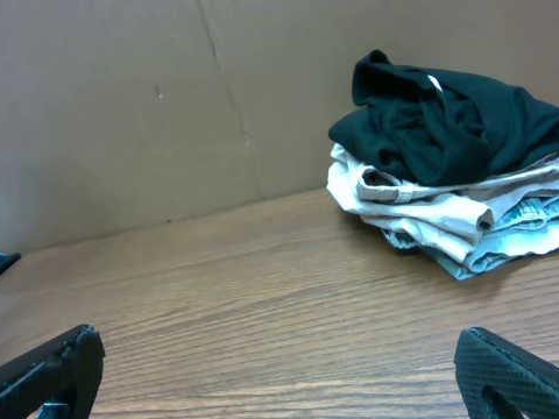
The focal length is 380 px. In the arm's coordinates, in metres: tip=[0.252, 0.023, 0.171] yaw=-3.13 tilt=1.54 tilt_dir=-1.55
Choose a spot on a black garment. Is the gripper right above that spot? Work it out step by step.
Black garment: pixel (457, 135)
Where the gripper would land: below the picture
Gap right in the picture ~ 0.149 m
Gap up in the picture ~ 0.265 m
Picture right, in the arm's axes = (cos(yaw), sin(yaw)) = (cos(-3.13), sin(-3.13)) = (-1.000, -0.012)
Picture up, in the arm's axes = (-sin(yaw), cos(yaw)) = (0.012, -1.000)
Move = gap right * picture right + gap up * picture up = 0.149 * (-1.000, -0.012) + 0.265 * (0.012, -1.000) = (-0.146, -0.267) m
New position = tip + move = (0.252, 0.023) + (-0.146, -0.267) = (0.106, -0.244) m
Length of the move = sqrt((-0.146)**2 + (-0.267)**2) = 0.304 m
Lined up (within 0.02 m)? 0.304 >= 0.02, so no
